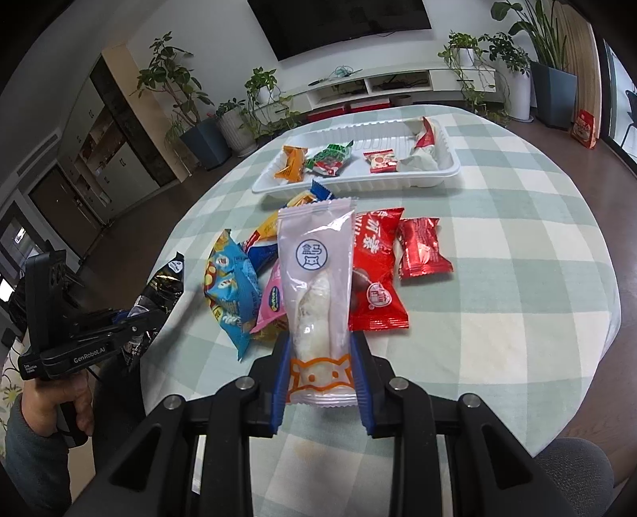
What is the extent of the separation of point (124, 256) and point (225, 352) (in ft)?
9.02

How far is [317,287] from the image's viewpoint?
115mm

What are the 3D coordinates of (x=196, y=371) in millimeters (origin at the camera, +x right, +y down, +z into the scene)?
(-120, 108, 198)

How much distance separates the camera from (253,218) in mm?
343

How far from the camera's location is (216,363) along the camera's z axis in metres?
0.20

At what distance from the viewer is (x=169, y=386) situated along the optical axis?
197 mm

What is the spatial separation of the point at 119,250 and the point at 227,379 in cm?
313.3

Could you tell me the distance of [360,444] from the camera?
0.12 metres

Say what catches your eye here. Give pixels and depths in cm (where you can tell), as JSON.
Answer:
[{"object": "tray", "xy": [447, 168], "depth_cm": 24.5}, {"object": "tabletop", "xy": [499, 278], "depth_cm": 16.0}, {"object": "clear pack", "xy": [315, 286]}]

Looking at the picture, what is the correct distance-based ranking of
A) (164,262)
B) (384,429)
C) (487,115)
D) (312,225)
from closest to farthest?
(384,429)
(312,225)
(164,262)
(487,115)

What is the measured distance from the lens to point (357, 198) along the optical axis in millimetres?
287

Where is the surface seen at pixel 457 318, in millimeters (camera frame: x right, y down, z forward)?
(102, 43, 155)

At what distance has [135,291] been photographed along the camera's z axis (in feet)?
4.82

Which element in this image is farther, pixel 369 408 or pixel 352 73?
pixel 352 73

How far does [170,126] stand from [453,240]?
3358 millimetres

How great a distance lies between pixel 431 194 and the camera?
9.88 inches

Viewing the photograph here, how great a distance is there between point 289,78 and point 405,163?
7.501 feet
